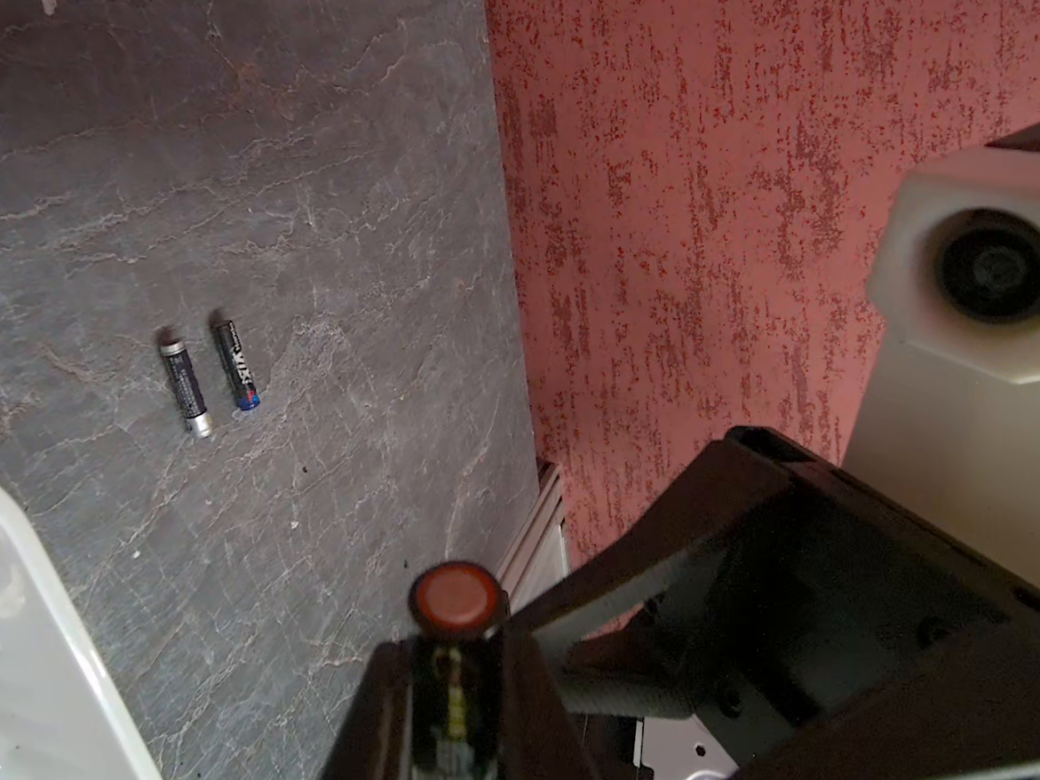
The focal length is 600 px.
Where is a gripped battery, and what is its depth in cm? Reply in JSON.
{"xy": [458, 604], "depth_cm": 8.2}
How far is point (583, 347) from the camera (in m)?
0.709
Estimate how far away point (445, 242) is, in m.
0.507
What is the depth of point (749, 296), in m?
0.618
